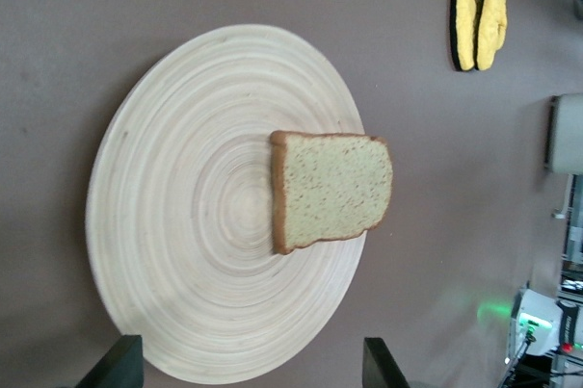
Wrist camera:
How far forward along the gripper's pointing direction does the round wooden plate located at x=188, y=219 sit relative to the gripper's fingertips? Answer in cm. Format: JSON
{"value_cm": 13.4}

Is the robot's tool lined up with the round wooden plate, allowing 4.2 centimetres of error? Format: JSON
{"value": false}

